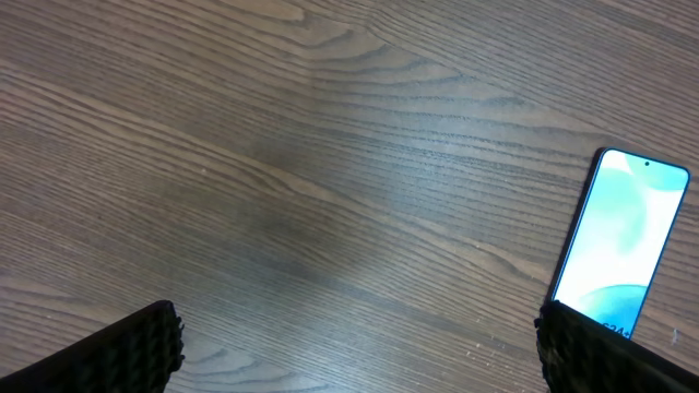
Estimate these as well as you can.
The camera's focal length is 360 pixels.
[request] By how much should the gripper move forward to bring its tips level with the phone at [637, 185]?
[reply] Close to 18.8 centimetres.
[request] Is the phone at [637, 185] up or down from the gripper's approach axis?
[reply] The gripper should go down.
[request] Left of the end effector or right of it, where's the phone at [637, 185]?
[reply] The answer is right.
